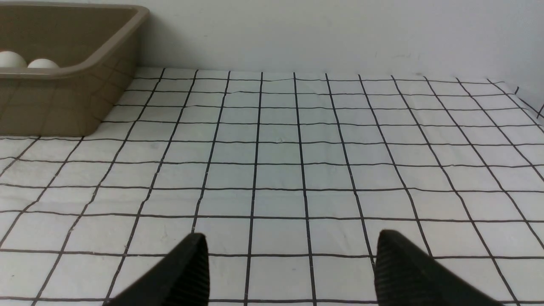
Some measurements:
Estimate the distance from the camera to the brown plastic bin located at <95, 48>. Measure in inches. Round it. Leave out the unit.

21

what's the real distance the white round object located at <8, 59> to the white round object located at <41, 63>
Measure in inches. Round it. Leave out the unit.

2

